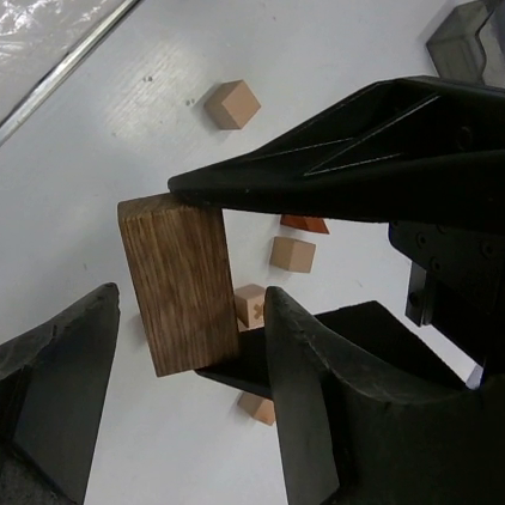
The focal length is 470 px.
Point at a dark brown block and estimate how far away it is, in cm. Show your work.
Location: (175, 242)
Endpoints: (135, 290), (229, 270)
Size in the image = sqrt((229 - 135)**2 + (290 - 270)**2) = 96 px
Actual size ~ 3.0 cm
Depth = focal length * actual size / size in the image = 470 * 3.0 / 96 = 14.7 cm
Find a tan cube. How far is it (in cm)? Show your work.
Location: (291, 254)
Endpoints: (271, 250), (312, 259)
Size in the image = sqrt((312 - 271)**2 + (259 - 250)**2) = 42 px
Actual size ~ 4.1 cm
Depth = focal length * actual size / size in the image = 470 * 4.1 / 42 = 45.9 cm
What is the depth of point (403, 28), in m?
0.518
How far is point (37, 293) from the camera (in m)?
0.367
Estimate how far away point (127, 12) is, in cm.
36.6
